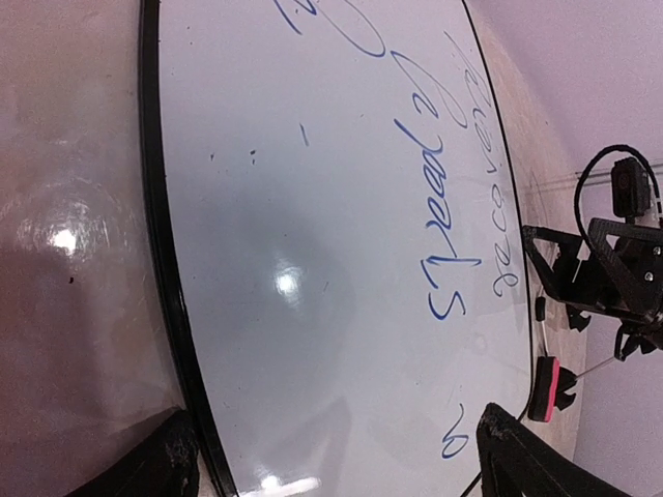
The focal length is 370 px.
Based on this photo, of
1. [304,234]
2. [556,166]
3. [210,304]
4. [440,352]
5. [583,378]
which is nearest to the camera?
[210,304]

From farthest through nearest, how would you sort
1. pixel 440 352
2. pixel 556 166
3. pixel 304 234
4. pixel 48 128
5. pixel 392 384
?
pixel 556 166
pixel 440 352
pixel 392 384
pixel 304 234
pixel 48 128

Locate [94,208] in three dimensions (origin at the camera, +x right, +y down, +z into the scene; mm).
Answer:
(-62, -10, 81)

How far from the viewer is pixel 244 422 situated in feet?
0.343

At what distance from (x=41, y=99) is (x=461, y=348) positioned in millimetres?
228

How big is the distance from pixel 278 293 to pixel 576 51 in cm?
53.8

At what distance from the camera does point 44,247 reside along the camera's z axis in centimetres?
7.1

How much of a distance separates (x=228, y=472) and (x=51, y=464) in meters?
0.055

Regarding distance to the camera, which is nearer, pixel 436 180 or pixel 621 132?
pixel 436 180

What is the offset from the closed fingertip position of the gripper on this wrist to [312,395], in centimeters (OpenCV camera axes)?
(-0.9, 0.2, 3.1)

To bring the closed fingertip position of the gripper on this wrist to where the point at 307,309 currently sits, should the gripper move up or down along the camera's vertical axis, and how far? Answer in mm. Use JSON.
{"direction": "up", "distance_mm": 29}

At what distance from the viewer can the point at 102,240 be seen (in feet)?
0.269

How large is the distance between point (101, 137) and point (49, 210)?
0.025 metres

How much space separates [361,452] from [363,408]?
21 mm

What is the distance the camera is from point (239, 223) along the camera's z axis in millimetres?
113

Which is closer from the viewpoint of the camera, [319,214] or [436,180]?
[319,214]

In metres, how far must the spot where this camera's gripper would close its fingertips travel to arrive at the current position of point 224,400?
0.035

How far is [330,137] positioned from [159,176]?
0.243ft

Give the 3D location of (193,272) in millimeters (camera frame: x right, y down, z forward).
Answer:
(-40, 7, 100)

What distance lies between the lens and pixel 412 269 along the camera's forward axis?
177 millimetres

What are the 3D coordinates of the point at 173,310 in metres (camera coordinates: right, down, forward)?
(-0.045, 0.017, 0.095)

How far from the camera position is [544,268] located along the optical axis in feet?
0.983

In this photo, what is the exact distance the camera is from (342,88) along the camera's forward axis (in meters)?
0.154

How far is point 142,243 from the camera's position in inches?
3.55

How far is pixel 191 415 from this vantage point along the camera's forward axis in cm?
9.3

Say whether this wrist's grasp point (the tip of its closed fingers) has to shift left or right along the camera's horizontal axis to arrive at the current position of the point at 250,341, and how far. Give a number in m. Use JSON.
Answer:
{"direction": "left", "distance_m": 0.027}
